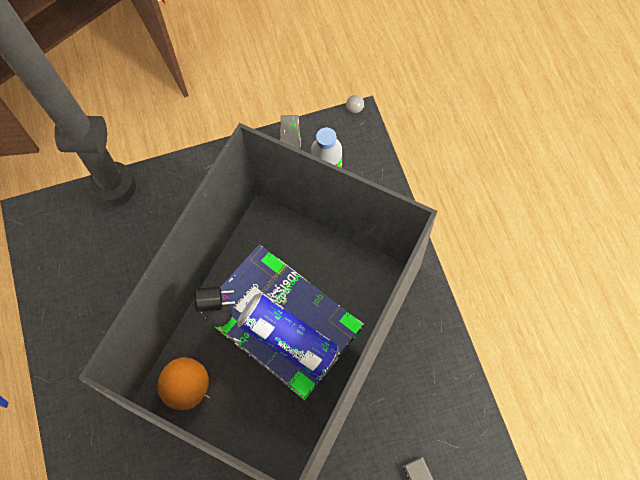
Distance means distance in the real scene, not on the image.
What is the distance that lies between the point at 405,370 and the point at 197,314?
0.33 meters

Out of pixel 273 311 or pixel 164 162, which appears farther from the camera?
pixel 164 162

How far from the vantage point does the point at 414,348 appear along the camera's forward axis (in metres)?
1.14

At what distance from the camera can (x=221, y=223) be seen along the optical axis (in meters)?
1.14

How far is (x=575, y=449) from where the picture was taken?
1858 millimetres

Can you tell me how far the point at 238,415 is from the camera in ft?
3.62

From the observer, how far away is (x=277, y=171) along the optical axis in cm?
111.2

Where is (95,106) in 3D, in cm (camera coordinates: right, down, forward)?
(-67.5, -40.2, 225.4)

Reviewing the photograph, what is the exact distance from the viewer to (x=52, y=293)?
118.4cm

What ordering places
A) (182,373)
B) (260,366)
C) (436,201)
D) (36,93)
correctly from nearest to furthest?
(36,93) → (182,373) → (260,366) → (436,201)

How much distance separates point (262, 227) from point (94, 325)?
0.996 ft

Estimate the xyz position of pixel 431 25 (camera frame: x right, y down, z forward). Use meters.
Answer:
(0.349, -0.671, 2.342)

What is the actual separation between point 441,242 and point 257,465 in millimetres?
1125

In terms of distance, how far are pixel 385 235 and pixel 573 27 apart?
1.53m

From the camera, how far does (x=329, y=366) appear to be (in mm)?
982

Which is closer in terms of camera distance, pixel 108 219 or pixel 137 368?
pixel 137 368

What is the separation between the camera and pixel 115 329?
937mm
